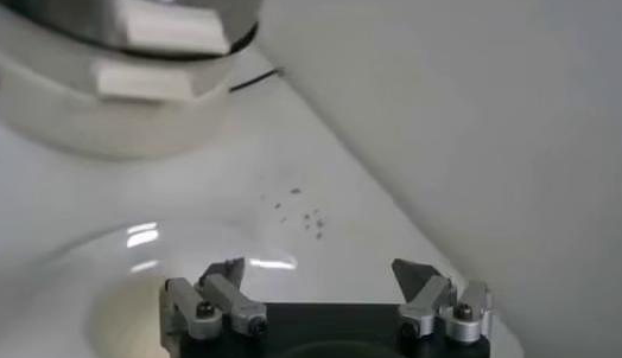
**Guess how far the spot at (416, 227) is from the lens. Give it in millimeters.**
roughly 581 millimeters

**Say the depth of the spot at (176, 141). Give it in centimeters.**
roughly 45.2 centimeters

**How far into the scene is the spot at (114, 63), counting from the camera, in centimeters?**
roughly 32.4 centimeters

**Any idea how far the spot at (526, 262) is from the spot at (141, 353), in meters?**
roughly 0.463 meters

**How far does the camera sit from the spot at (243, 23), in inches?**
roughly 15.0 inches

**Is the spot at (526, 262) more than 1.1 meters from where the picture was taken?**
no

